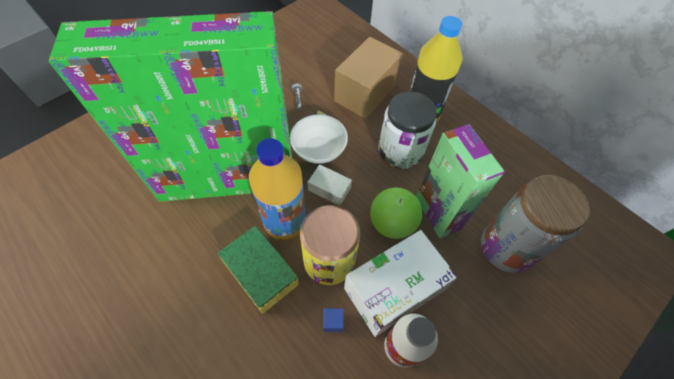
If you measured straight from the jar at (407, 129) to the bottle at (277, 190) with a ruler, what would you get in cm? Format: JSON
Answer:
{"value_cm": 22}
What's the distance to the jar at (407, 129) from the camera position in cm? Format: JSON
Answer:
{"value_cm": 57}
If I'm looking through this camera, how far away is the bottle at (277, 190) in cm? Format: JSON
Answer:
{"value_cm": 47}
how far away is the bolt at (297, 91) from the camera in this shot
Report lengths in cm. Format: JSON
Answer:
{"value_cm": 72}
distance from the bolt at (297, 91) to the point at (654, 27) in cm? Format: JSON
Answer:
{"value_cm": 60}
